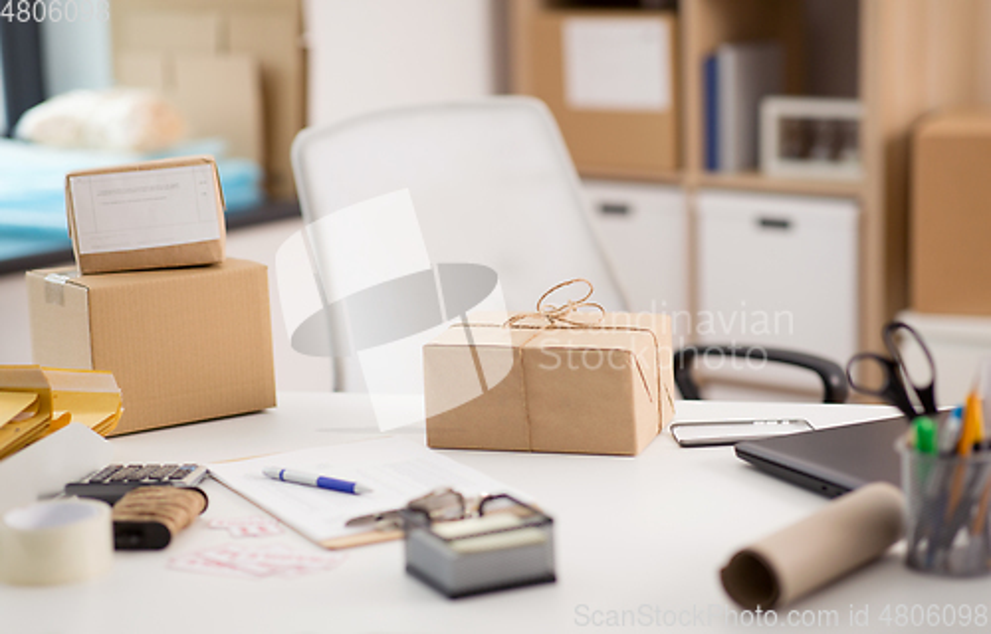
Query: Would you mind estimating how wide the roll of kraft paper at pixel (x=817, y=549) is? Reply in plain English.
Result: 0.2 feet, roughly.
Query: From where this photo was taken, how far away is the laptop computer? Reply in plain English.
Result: The laptop computer sits about 5.4 feet away.
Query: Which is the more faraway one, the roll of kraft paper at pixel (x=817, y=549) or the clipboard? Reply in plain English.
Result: The clipboard is more distant.
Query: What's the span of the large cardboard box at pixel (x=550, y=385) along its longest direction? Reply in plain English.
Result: Somewhere around 0.8 feet.
